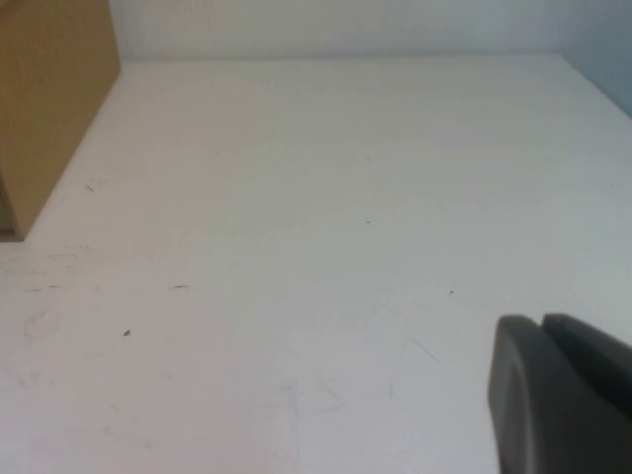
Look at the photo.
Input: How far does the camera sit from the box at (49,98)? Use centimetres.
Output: That's 49cm.
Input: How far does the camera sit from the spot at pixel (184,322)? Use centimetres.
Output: That's 36cm.
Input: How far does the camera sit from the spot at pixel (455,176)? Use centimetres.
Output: That's 49cm.
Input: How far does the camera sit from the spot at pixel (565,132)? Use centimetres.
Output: That's 56cm.
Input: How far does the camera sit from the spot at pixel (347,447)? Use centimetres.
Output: That's 28cm.
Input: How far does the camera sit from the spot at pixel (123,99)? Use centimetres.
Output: That's 64cm.
